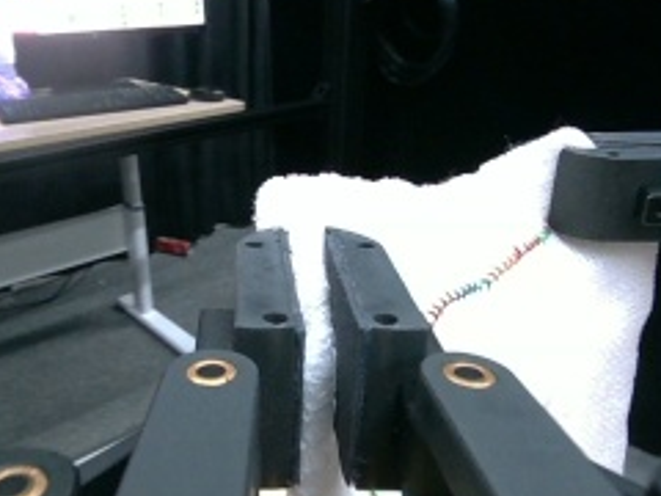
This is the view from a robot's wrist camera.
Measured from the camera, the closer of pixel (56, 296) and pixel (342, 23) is pixel (342, 23).
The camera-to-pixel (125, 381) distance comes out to 159 cm.
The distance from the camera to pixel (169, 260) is 232 cm.
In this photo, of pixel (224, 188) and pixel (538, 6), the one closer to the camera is pixel (538, 6).
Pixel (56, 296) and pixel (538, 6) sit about 169 cm from each other.
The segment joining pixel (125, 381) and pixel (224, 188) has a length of 114 cm.
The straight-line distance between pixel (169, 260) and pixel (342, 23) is 127 cm.
